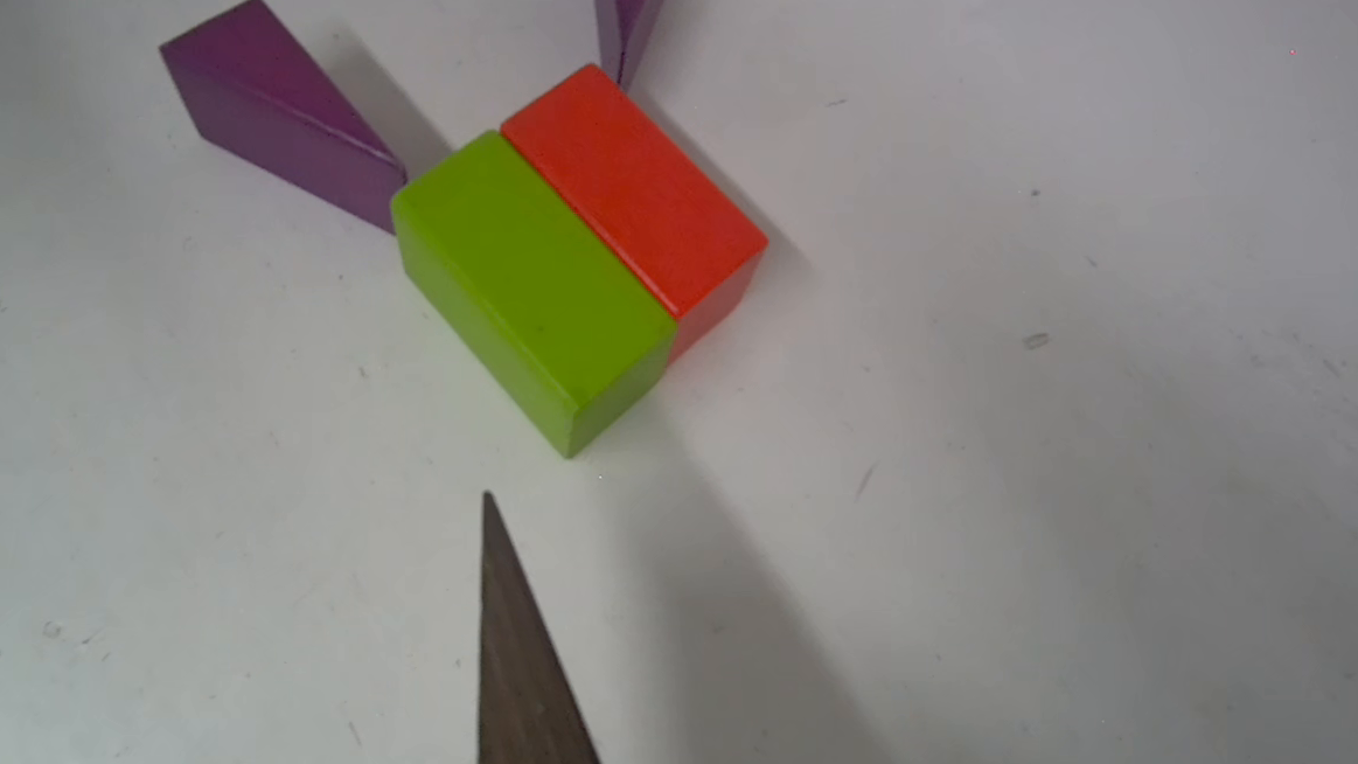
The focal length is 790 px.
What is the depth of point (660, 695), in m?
0.16
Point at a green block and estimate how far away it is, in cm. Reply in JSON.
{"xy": [527, 279], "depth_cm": 16.2}
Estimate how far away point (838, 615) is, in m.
0.17
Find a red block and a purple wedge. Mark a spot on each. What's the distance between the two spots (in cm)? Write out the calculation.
Red block: at (629, 182), depth: about 17.2 cm
Purple wedge: at (283, 96), depth: about 17.4 cm
Gap in the image plane: about 7.9 cm
Depth gap = 17.4 - 17.2 = 0.2 cm
Straight-line distance = sqrt(gap in the image plane^2 + depth gap^2) = sqrt(7.9^2 + 0.2^2) = 7.9 cm
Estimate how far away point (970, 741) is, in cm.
16.5
